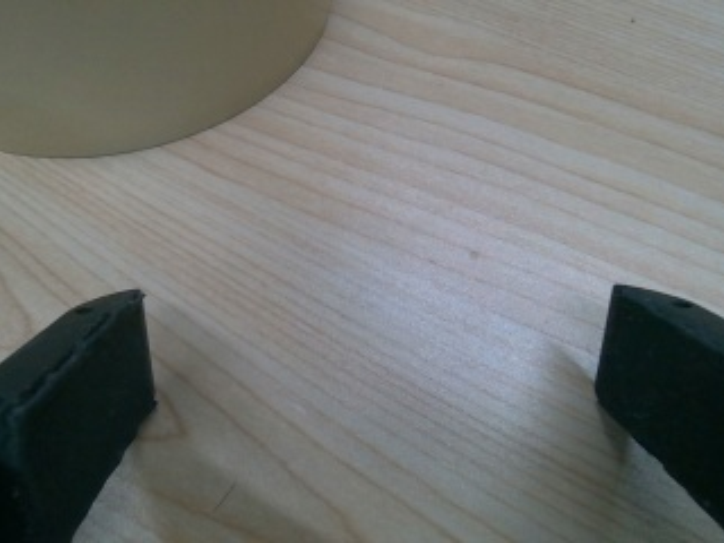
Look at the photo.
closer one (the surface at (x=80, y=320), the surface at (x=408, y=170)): surface at (x=80, y=320)
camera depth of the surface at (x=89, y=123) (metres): 0.11
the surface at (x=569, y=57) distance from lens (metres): 0.15
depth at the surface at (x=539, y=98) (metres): 0.14
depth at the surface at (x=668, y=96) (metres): 0.14
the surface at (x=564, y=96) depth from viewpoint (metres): 0.14
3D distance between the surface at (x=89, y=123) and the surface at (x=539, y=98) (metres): 0.12
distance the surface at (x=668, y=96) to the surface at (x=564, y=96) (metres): 0.03
